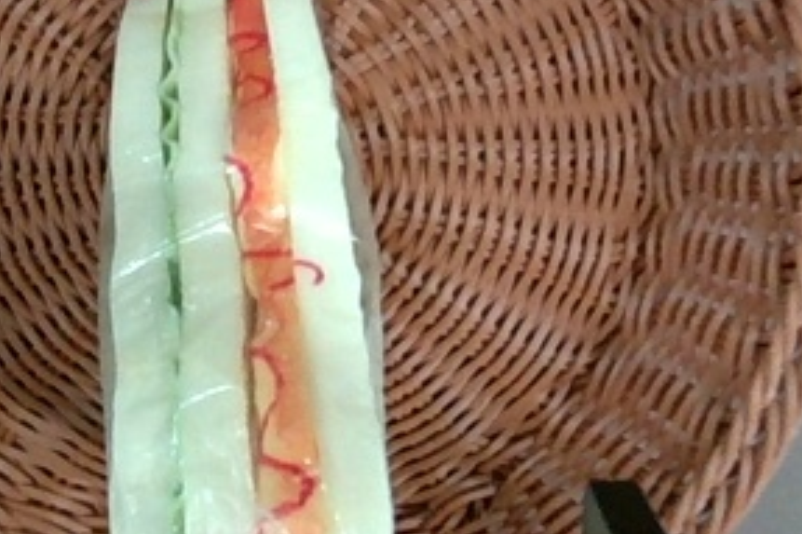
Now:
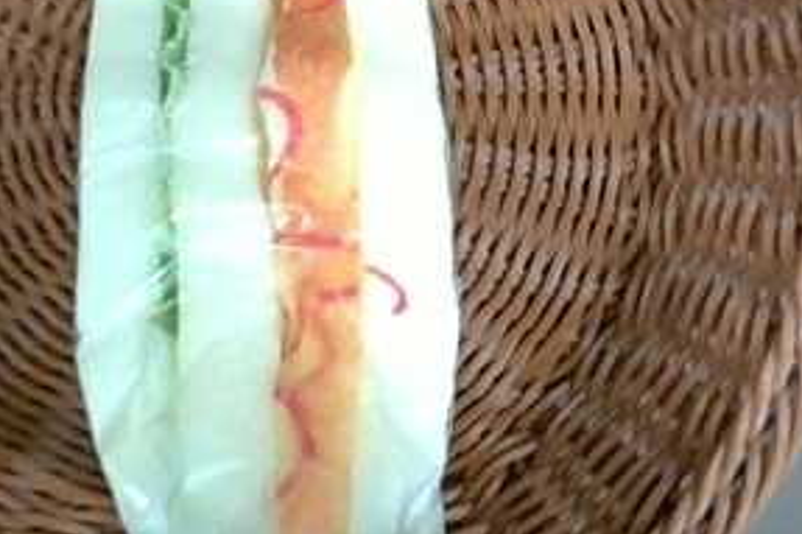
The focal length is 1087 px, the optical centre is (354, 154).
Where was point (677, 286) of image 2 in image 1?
[643, 371]
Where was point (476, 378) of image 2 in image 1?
[452, 424]
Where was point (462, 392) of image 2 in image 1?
[436, 433]
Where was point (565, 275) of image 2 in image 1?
[545, 344]
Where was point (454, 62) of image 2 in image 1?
[477, 143]
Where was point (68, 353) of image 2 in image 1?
[89, 350]
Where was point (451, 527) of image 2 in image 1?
out of view
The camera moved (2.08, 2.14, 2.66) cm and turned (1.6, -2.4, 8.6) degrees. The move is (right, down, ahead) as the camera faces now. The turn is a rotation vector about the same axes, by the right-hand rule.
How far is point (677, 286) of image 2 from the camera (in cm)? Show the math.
In image 1: (643, 371)
Lens distortion: small
Corrected for the turn = (643, 371) rotated by (-1.6, 2.4, -8.6) degrees = (726, 356)
Disparity in y = 356 - 286 = 70 px
Pixels from centre = 356 - 154 = 202 px
Depth = (focal length * move down - pixels from centre * move ahead) / disparity = (1087 * 2.14 - 202 * 2.66) / 70 = (2326.18 - 537.32) / 70 = 1788.86 / 70 = 25.6 cm
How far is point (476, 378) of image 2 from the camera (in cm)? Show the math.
In image 1: (452, 424)
Lens distortion: small
Corrected for the turn = (452, 424) rotated by (-1.6, 2.4, -8.6) degrees = (541, 437)
Disparity in x = 541 - 476 = 65 px
Pixels from centre = 541 - 354 = 187 px
Depth = (focal length * move right - pixels from centre * move ahead) / disparity = (1087 * 2.08 - 187 * 2.66) / 65 = (2260.96 - 497.42) / 65 = 1763.54 / 65 = 27.1 cm
